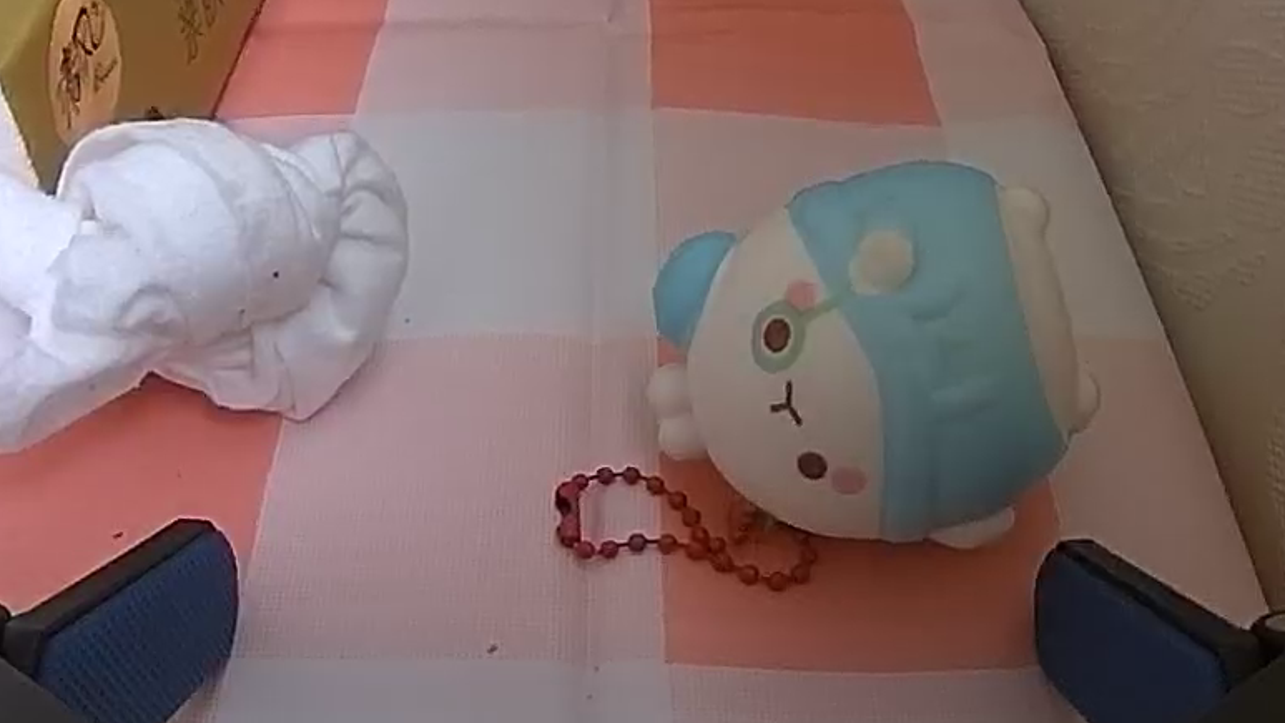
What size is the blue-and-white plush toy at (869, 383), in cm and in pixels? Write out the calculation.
Actual size: about 4.4 cm
Opposite edges: (819, 183), (909, 541)
Apparent size = sqrt((909 - 819)^2 + (541 - 183)^2) = 369 px
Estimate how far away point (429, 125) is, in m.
0.225
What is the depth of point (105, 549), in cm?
15.5
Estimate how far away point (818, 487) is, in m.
0.141
